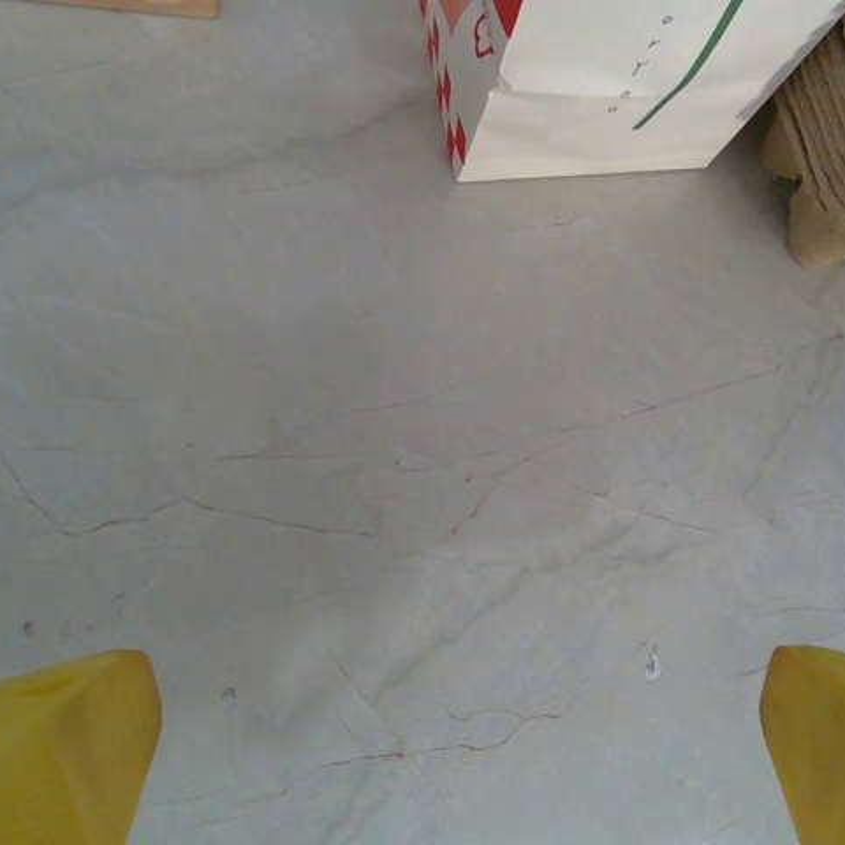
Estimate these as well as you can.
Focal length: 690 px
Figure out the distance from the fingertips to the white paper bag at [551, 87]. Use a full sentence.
The separation between the fingertips and the white paper bag at [551, 87] measures 19.4cm.

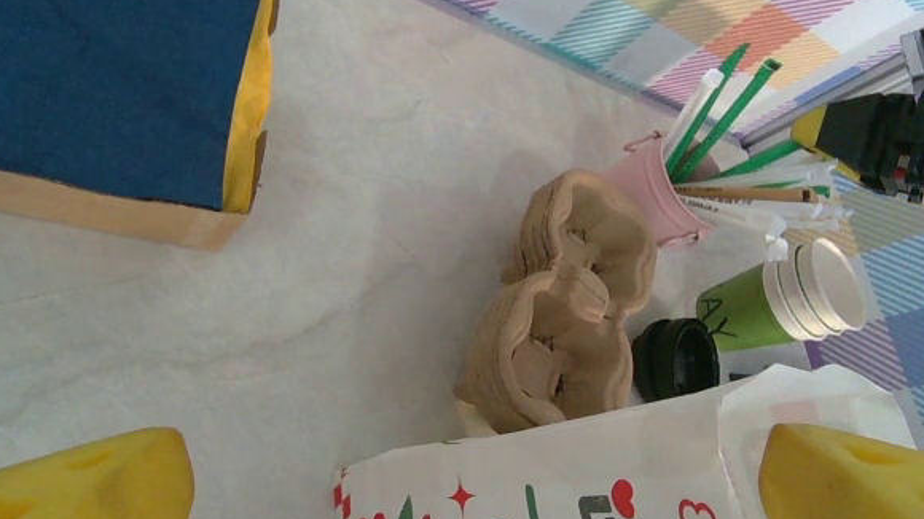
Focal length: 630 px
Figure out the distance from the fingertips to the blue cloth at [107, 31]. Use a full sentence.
The separation between the fingertips and the blue cloth at [107, 31] measures 36.3cm.

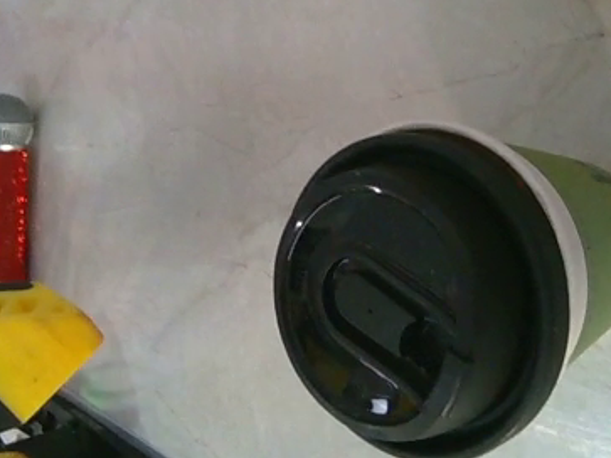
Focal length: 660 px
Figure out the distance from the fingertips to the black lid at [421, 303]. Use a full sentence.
The separation between the fingertips and the black lid at [421, 303] measures 7.1cm.

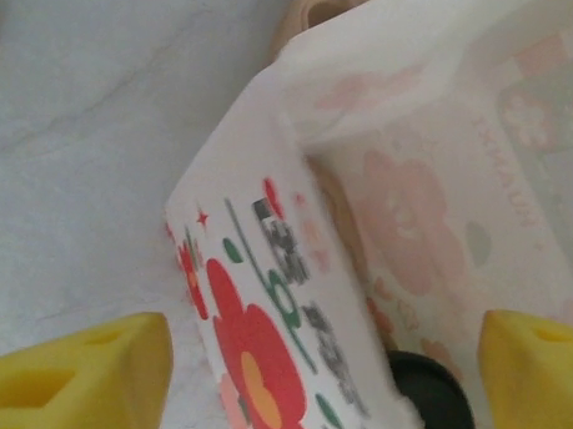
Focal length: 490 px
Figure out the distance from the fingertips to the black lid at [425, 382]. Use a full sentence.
The separation between the fingertips and the black lid at [425, 382] measures 17.6cm.

